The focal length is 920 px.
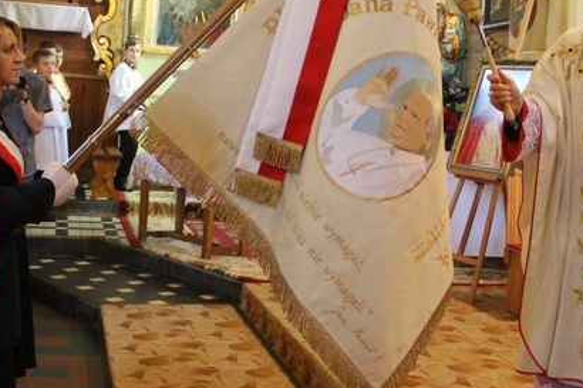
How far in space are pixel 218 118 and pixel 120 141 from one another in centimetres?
812

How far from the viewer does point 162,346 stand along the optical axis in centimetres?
471

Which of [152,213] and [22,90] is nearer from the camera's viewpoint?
[22,90]

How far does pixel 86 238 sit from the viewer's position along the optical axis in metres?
7.77

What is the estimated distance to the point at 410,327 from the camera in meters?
2.68

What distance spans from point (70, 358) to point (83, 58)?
779 cm

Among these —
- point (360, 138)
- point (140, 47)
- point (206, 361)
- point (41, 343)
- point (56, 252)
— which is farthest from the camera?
point (140, 47)

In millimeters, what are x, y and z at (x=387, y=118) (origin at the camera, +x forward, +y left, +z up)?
(2646, -276, 217)

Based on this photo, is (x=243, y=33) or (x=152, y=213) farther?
(x=152, y=213)

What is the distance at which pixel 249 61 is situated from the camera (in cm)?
286

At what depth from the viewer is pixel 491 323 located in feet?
17.1

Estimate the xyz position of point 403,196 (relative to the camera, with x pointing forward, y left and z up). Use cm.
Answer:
(266, -32, -1)

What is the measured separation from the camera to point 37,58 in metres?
7.54

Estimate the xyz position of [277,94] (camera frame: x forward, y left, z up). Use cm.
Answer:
(269, 4, 29)

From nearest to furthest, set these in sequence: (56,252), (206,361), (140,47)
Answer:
(206,361), (56,252), (140,47)

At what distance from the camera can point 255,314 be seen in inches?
211

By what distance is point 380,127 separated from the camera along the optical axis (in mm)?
2645

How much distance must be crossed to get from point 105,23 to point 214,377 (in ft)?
28.8

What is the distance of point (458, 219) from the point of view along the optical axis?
21.6 feet

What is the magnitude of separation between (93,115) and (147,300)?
6738mm

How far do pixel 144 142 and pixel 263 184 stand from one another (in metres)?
0.40

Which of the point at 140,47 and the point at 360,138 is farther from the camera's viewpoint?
the point at 140,47

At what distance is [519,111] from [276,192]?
0.93 metres
